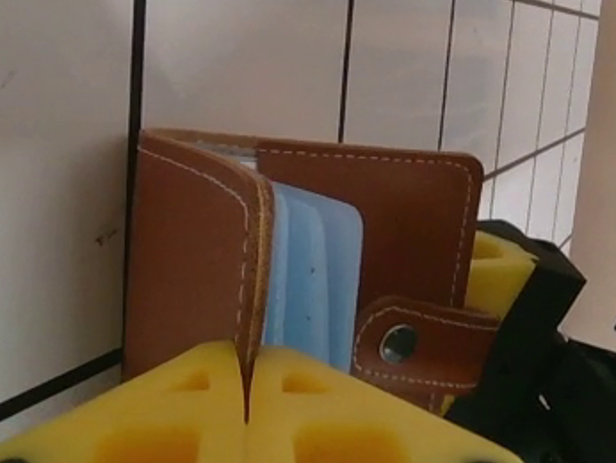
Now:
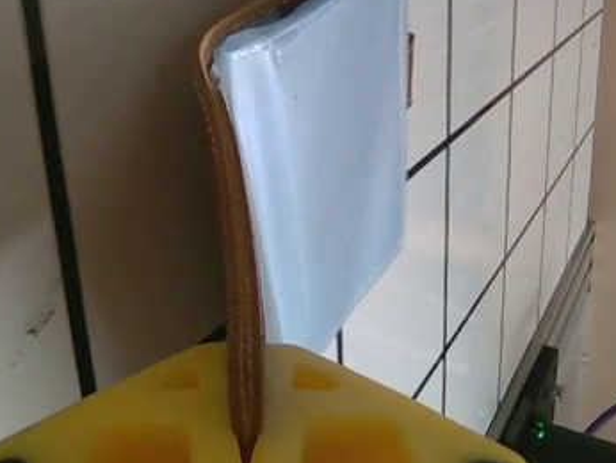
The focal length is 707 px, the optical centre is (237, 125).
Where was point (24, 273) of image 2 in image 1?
[101, 192]
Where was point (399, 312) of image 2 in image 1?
hidden
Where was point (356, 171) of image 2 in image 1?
hidden
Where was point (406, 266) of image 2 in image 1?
hidden
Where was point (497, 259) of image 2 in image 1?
hidden
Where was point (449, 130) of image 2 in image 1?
hidden
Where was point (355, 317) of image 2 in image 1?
hidden
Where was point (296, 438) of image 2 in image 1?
on the gripper
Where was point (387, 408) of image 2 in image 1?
on the gripper
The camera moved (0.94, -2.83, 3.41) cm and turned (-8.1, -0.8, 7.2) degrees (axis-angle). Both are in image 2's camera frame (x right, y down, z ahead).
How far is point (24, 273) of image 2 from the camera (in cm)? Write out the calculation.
In image 1: (101, 192)
Lens distortion: small
Corrected for the turn = (101, 192) rotated by (8.1, 0.8, -7.2) degrees = (115, 108)
Shift in y = 108 - 273 = -165 px
Pixels from centre = 108 - 125 = -17 px
Depth = (focal length * move down - pixels from centre * move ahead) / shift = (707 * (-2.83) - (-17) * 3.41) / (-165) = (-2000.81 - (-57.97)) / (-165) = -1942.84 / (-165) = 11.8 cm
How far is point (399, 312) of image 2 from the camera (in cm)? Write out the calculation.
In image 1: hidden, so can't triangulate
Depth ~ 26.4 cm
